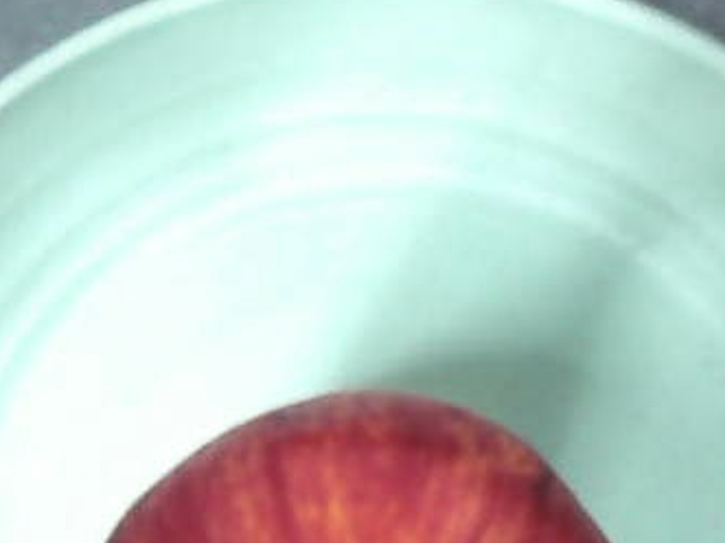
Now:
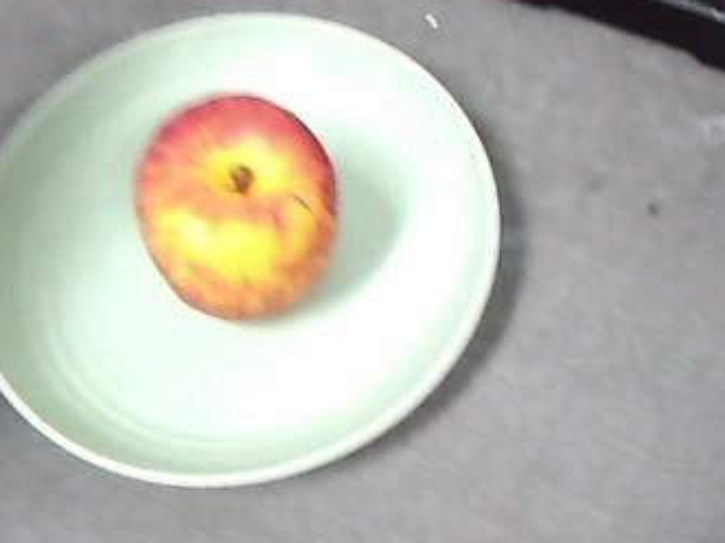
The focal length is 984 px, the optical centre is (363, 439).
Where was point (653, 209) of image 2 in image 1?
out of view
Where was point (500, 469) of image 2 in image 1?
out of view
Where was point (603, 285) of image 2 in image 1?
out of view
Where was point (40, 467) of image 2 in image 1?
out of view
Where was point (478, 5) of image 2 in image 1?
out of view
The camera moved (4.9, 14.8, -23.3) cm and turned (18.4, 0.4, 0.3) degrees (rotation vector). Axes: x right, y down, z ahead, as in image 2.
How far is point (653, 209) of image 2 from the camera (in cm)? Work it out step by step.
Same point in image 1: out of view, so can't triangulate
Estimated depth ≈ 38.2 cm
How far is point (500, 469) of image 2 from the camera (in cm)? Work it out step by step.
Same point in image 1: out of view, so can't triangulate
Estimated depth ≈ 35.2 cm
